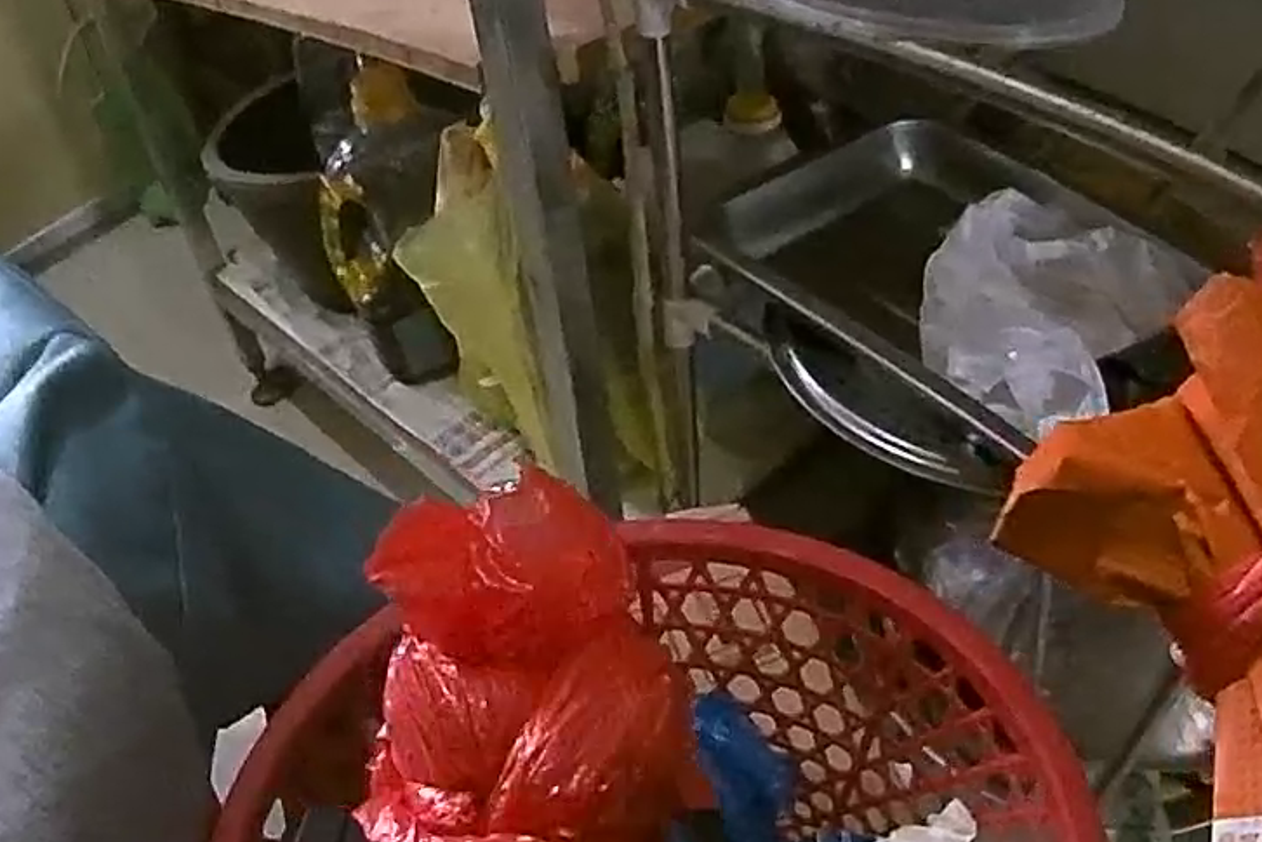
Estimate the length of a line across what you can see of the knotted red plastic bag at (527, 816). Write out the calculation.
Physical size ≈ 3.6 cm
Edges: (359, 806), (666, 825)
Size in the image = √((666 − 359)² + (825 − 806)²) = 308 px
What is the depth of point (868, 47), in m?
0.35
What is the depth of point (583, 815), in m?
0.12
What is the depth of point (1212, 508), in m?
0.09
